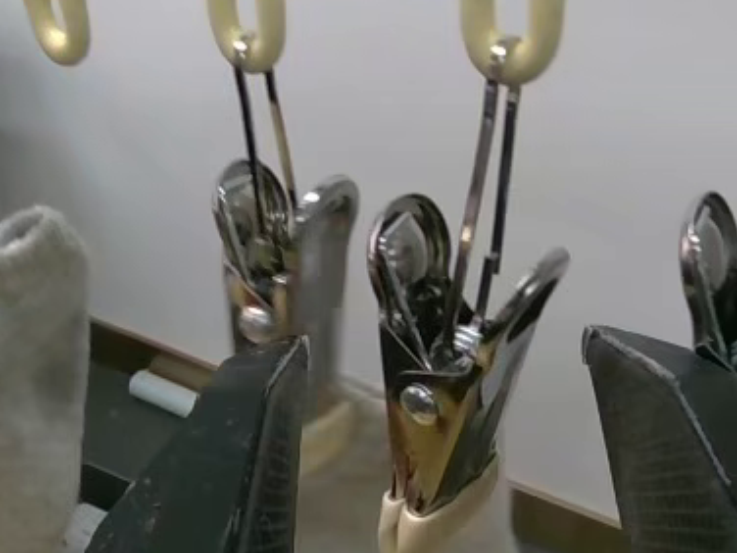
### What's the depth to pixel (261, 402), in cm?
8.1cm.

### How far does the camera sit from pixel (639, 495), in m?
0.087m.

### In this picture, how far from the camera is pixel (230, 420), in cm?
7.8cm.

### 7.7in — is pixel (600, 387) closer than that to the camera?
Yes.

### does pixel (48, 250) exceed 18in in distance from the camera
No.

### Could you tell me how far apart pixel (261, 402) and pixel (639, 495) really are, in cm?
4.5cm.

